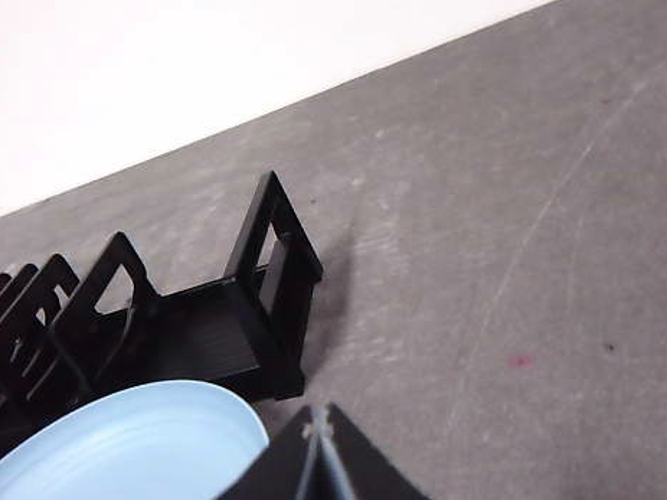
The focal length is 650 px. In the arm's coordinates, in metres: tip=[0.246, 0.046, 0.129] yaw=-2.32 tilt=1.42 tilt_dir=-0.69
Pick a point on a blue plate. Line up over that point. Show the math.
Blue plate: at (121, 479)
Going straight down, the gripper lands: below the image
Gap right in the image ≈ -0.145 m
Gap up in the image ≈ 0.130 m
Image right, in the arm's axes = (cos(yaw), sin(yaw)) = (cos(-2.32), sin(-2.32)) = (-0.681, -0.732)
Image up, in the arm's axes = (-sin(yaw), cos(yaw)) = (0.732, -0.681)
Move = gap right × image right + gap up × image up = -0.145 × (-0.681, -0.732) + 0.130 × (0.732, -0.681) = (0.194, 0.018) m
Target = tip + move = (0.246, 0.046) + (0.194, 0.018) = (0.440, 0.064) m
Length of the move = √(0.194² + 0.018²) = 0.195 m
Already lined up (within 0.02 m)? 0.195 ≥ 0.02, so no
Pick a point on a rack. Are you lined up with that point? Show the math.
Rack: at (257, 316)
Going straight down, the gripper lands: below the image
Gap right in the image ≈ -0.056 m
Gap up in the image ≈ 0.166 m
Image right, in the arm's axes = (cos(yaw), sin(yaw)) = (cos(-2.32), sin(-2.32)) = (-0.681, -0.732)
Image up, in the arm's axes = (-sin(yaw), cos(yaw)) = (0.732, -0.681)
Move = gap right × image right + gap up × image up = -0.056 × (-0.681, -0.732) + 0.166 × (0.732, -0.681) = (0.160, -0.072) m
Target = tip + move = (0.246, 0.046) + (0.160, -0.072) = (0.406, -0.026) m
Length of the move = √(0.160² + (-0.072)²) = 0.175 m
Lined up (within 0.02 m)? 0.175 ≥ 0.02, so no
